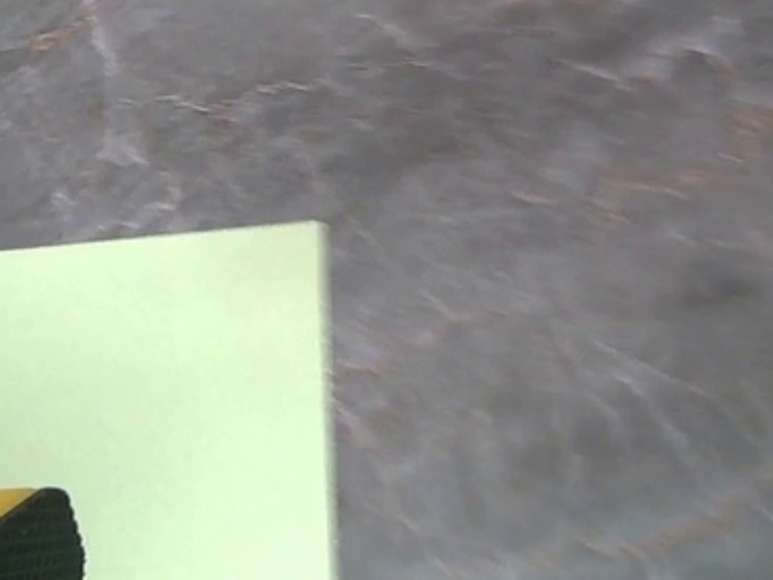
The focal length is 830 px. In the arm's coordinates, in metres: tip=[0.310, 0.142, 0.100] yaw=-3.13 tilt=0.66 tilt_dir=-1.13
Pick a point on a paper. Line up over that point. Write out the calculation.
Paper: at (141, 374)
Going straight down, the gripper lands at: (601, 439)
Offset right in the image ≈ -0.113 m
Offset up in the image ≈ 0.012 m
Image right, in the arm's axes = (cos(yaw), sin(yaw)) = (cos(-3.13), sin(-3.13)) = (-1.000, -0.012)
Image up, in the arm's axes = (-sin(yaw), cos(yaw)) = (0.012, -1.000)
Move = offset right · image right + offset up · image up = -0.113 · (-1.000, -0.012) + 0.012 · (0.012, -1.000) = (0.113, -0.011) m
New position = tip + move = (0.310, 0.142) + (0.113, -0.011) = (0.423, 0.131) m
Distance to move = √(0.113² + (-0.011)²) = 0.114 m
Lined up before the move (within 0.02 m)? 0.114 ≥ 0.02, so no
